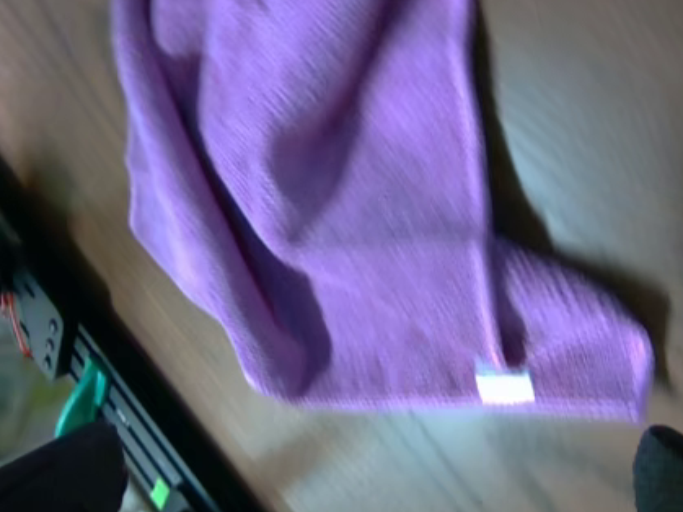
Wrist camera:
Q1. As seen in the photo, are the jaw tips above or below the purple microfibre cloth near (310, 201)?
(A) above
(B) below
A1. B

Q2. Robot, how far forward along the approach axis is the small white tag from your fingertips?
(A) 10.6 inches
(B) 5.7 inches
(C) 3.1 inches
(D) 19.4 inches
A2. C

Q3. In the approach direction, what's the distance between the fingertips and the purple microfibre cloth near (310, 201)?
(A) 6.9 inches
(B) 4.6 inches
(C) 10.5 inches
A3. B

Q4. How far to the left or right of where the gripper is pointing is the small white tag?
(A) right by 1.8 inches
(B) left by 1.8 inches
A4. A

